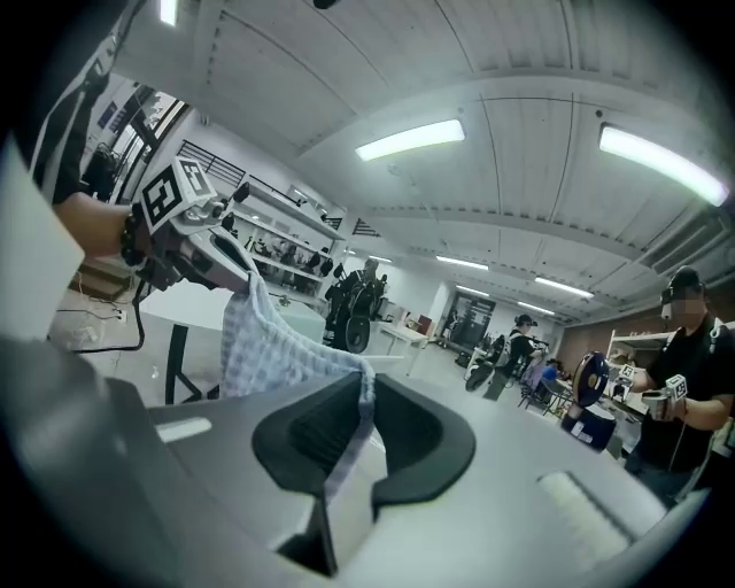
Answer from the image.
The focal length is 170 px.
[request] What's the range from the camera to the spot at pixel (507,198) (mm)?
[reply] 1798
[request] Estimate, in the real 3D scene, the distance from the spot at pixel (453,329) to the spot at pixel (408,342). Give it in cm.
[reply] 319.7
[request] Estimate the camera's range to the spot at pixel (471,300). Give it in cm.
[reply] 470.7
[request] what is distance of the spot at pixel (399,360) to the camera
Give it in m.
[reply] 0.915
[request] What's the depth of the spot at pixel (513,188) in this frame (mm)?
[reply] 1596
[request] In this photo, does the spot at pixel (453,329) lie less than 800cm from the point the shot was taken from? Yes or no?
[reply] Yes.
